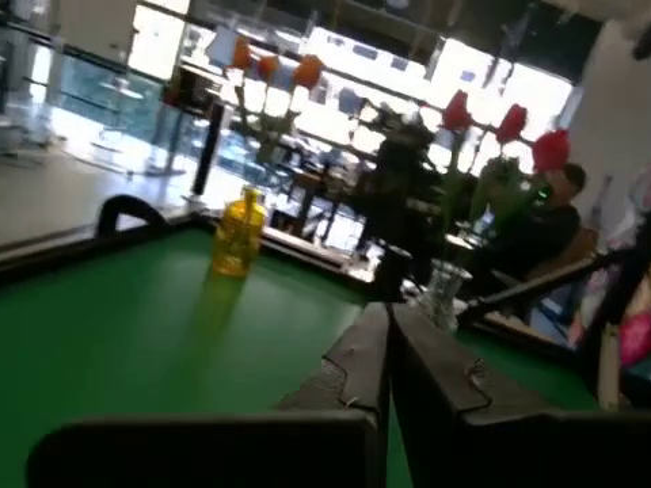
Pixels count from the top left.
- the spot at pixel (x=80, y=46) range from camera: 457 centimeters
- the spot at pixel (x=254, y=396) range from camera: 40 centimeters
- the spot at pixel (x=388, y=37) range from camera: 465 centimeters
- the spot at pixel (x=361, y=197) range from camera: 58 centimeters
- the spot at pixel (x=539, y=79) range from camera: 464 centimeters
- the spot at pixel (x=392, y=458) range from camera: 37 centimeters
